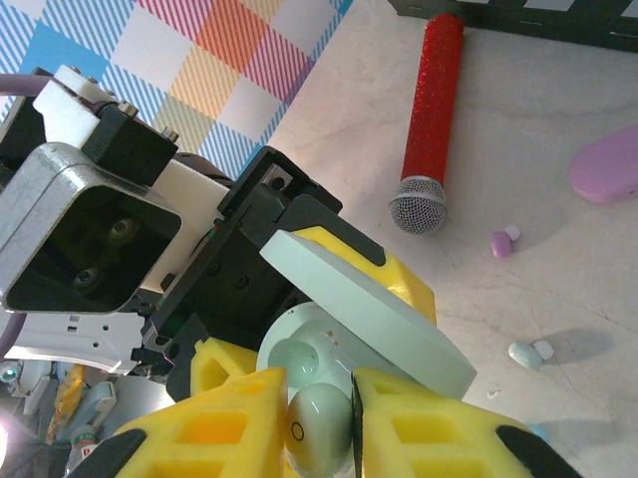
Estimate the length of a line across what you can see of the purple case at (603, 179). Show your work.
True size ≈ 4.4 cm
Edge pixels: (603, 137), (603, 203)
Size in the image = 203 − 137 = 66 px
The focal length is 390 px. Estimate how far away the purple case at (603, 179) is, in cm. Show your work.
Depth = focal length × true size ÷ size in the image = 390 × 4.4 ÷ 66 = 26.0 cm
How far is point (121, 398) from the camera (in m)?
0.791
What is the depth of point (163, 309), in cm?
15.3
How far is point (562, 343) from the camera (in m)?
0.263
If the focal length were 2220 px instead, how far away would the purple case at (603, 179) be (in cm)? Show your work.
Depth = focal length × true size ÷ size in the image = 2220 × 4.4 ÷ 66 = 148.0 cm
